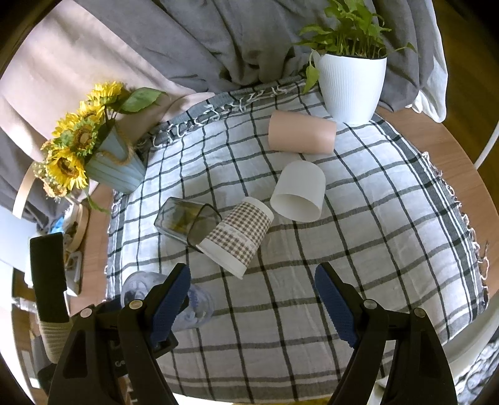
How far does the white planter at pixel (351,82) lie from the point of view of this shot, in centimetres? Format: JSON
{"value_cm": 22.5}
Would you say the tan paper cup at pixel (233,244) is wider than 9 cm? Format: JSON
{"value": false}
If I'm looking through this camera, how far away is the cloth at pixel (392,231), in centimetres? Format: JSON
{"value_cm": 21.3}
